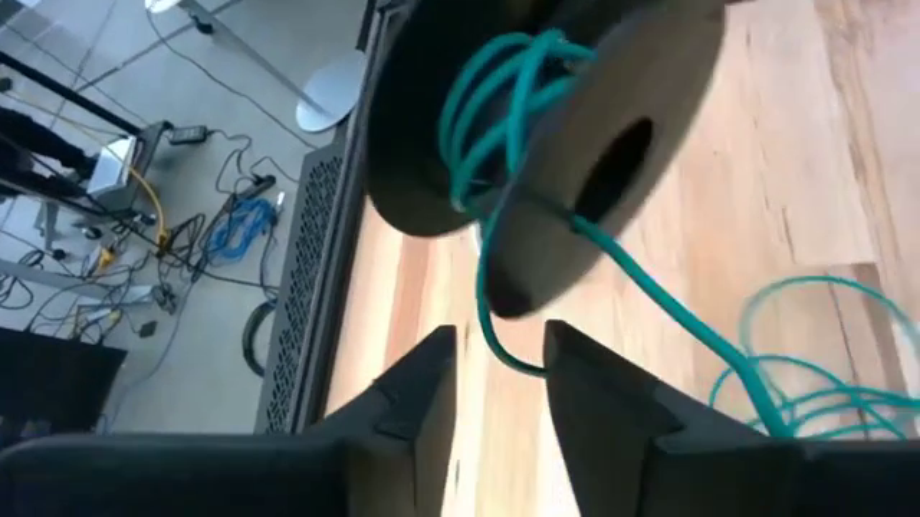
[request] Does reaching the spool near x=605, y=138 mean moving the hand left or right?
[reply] right
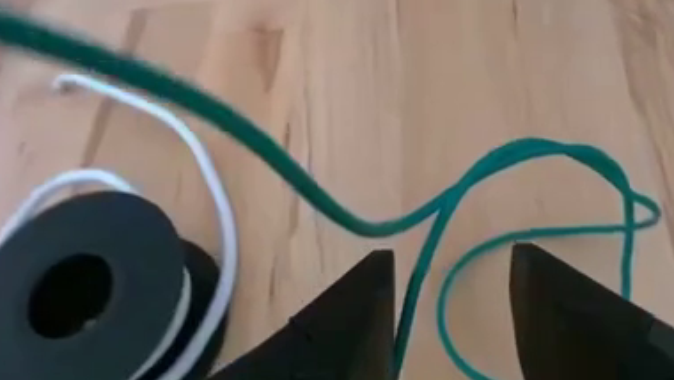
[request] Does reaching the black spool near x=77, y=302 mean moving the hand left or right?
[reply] left
